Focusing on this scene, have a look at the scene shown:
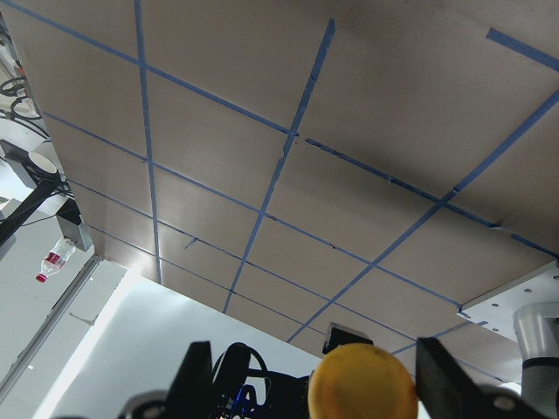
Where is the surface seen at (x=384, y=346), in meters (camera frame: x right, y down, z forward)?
(0.273, 0.380, 1.100)

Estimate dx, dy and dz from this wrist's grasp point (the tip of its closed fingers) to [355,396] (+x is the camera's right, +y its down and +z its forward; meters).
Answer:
(0.013, 0.005, -0.023)

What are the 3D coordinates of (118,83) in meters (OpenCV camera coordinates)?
(-0.261, -0.195, 0.634)

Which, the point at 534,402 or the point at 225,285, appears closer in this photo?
the point at 534,402

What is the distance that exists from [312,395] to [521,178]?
47.1cm

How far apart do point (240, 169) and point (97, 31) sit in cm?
29.3

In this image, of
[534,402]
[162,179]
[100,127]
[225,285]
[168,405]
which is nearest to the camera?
[168,405]

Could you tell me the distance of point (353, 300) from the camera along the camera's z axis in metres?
0.947

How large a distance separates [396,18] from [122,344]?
2.310 metres

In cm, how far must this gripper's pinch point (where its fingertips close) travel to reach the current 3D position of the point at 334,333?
10.1

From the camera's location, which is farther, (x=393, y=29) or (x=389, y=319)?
(x=389, y=319)

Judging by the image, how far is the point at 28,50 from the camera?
650 mm

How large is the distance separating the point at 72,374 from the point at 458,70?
2.434m

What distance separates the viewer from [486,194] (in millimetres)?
543

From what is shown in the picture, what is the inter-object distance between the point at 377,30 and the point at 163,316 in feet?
7.274

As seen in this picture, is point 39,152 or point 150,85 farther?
point 39,152

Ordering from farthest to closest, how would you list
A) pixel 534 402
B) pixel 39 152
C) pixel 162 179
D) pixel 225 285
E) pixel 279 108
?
1. pixel 225 285
2. pixel 39 152
3. pixel 162 179
4. pixel 534 402
5. pixel 279 108

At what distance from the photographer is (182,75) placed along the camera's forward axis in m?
0.572

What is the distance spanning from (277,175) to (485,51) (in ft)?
1.195

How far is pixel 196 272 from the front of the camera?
46.21 inches

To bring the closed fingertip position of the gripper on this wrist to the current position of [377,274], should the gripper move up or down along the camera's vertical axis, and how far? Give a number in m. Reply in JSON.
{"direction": "down", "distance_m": 0.076}

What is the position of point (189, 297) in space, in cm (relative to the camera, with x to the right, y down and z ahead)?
(-32.9, 31.1, 139.1)

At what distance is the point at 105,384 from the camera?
2155 mm

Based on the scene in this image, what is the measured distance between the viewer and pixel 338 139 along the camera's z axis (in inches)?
22.10

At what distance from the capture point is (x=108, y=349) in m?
2.230

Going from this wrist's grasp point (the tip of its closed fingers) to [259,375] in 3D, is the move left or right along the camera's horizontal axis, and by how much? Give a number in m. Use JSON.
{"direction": "left", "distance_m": 0.031}

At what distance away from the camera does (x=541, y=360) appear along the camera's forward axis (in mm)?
636
